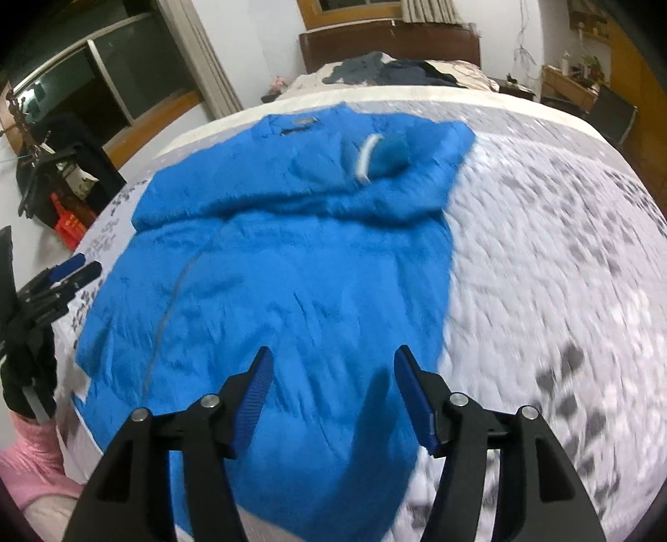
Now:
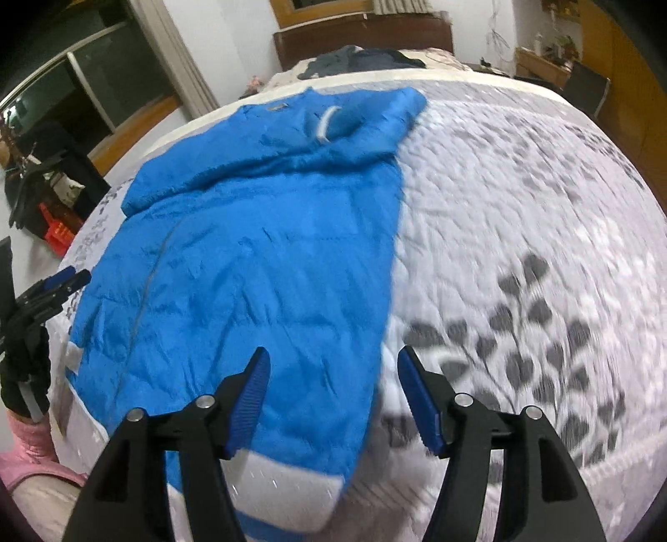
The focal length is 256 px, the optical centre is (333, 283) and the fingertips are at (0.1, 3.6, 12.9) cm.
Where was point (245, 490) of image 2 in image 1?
out of view
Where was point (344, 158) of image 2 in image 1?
[391, 213]
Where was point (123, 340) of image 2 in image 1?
[134, 385]
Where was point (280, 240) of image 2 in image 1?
[315, 316]
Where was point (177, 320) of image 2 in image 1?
[195, 385]
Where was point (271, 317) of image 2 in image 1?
[305, 410]
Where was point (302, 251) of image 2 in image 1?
[341, 336]
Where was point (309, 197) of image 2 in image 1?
[349, 259]
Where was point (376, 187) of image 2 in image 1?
[426, 257]
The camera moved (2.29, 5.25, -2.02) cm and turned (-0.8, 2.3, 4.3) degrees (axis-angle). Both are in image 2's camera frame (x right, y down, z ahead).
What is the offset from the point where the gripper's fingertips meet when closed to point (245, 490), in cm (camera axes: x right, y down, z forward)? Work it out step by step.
Same point in image 1: out of view, so can't triangulate
Estimated depth ≈ 11.1 cm
Right of the camera ≈ -5.4 cm
Down from the camera ≈ 12.7 cm
From the fingertips = (right, down, depth) - fingertips = (-5.4, 12.7, 11.1) - (0.1, 3.6, 12.9) = (-5.5, 9.1, -1.8) cm
Between the fingers? no
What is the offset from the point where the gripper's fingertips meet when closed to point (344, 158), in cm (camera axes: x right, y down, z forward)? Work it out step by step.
Same point in image 1: (391, 213)
Lens distortion: too large to triangulate
Estimated depth ≈ 21.7 cm
Right of the camera ≈ 1.0 cm
Down from the camera ≈ -11.6 cm
From the fingertips = (right, down, depth) - fingertips = (1.0, -11.6, 21.7) - (0.1, 3.6, 12.9) = (0.9, -15.2, 8.8) cm
Between the fingers? no
